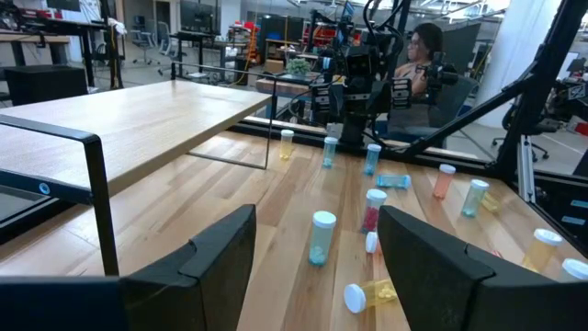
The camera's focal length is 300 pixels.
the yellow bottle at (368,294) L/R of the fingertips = right
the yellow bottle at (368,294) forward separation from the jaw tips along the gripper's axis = 15.5 cm
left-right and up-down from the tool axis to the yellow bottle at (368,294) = 6.7 cm right / 17.9 cm down
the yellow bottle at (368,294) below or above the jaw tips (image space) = below
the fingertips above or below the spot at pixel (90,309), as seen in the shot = above
